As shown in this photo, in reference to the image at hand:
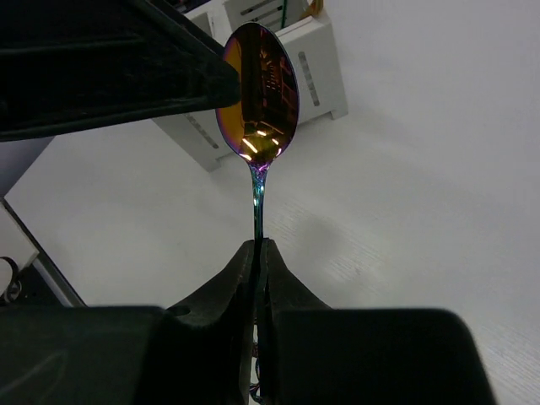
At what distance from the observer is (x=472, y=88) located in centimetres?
35.4

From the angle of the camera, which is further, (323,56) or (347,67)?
(347,67)

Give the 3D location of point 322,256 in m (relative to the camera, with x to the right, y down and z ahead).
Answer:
(0.052, 0.053, 0.339)

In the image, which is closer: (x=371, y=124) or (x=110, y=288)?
(x=371, y=124)

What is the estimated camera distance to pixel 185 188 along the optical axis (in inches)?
16.77

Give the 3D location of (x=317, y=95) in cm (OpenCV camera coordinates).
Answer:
(4.8, -11.5, 35.1)

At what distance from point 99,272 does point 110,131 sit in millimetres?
222

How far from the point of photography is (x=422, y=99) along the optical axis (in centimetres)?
36.8

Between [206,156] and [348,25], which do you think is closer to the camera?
[206,156]

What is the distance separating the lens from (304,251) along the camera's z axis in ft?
1.139

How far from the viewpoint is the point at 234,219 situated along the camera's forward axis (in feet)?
1.268

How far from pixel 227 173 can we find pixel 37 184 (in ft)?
1.099

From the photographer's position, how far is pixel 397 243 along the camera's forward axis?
1.053ft

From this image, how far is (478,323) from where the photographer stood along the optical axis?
0.908 ft

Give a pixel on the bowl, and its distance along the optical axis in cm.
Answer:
[257, 93], 12.3 cm

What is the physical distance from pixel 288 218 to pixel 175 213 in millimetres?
149

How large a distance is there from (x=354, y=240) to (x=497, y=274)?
12.5cm

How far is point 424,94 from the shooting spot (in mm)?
369
